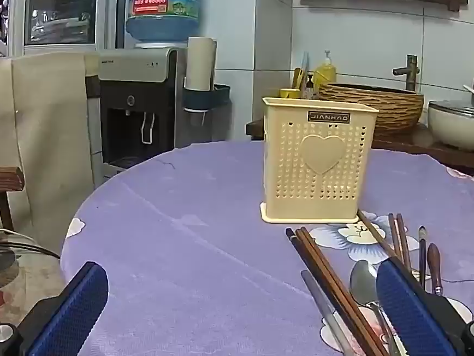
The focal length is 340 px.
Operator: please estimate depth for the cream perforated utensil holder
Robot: 399 millimeters
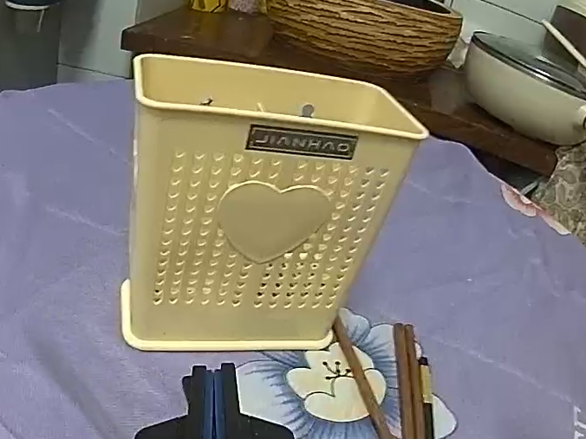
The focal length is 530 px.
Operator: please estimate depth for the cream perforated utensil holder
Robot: 246 millimeters
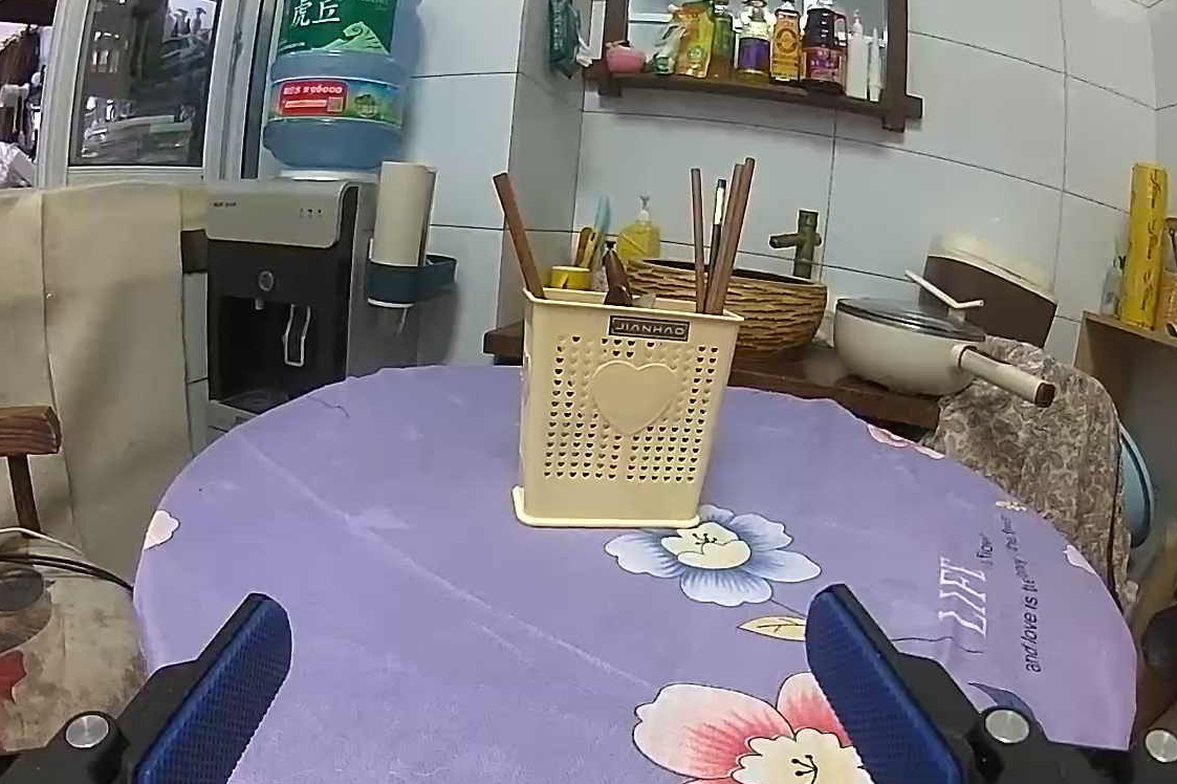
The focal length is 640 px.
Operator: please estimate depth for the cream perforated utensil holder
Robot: 411 millimeters
